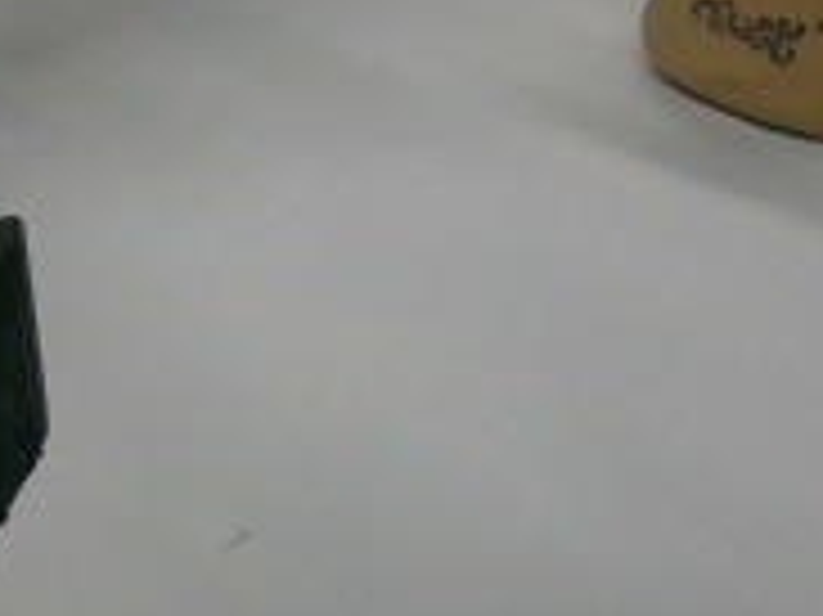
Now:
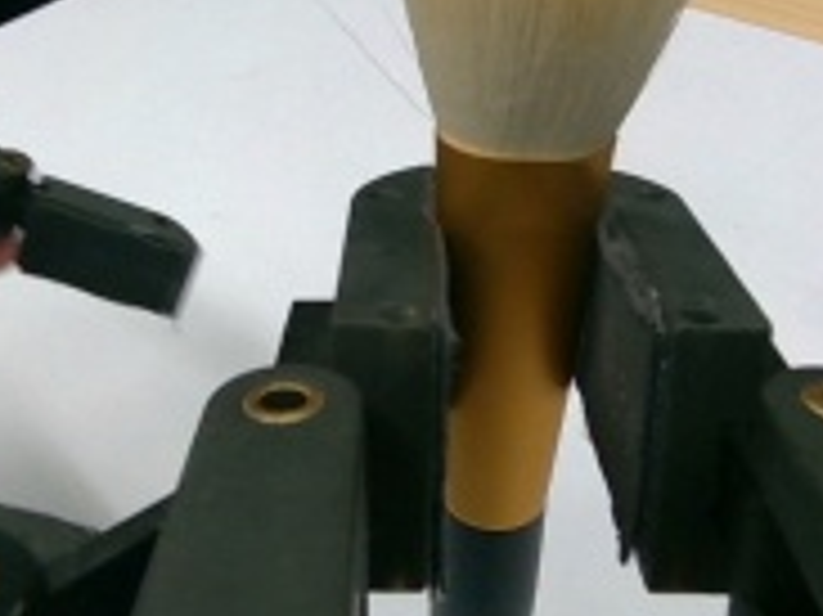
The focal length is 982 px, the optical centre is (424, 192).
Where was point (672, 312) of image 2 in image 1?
on the gripper
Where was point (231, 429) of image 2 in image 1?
on the gripper
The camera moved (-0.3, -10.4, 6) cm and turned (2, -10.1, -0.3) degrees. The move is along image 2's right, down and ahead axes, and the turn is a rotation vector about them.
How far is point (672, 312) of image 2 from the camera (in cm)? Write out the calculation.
In image 1: it moves with the camera, so can't triangulate
Depth by eye ≈ 7.6 cm
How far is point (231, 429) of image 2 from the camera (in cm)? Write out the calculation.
In image 1: it moves with the camera, so can't triangulate
Depth by eye ≈ 6.8 cm
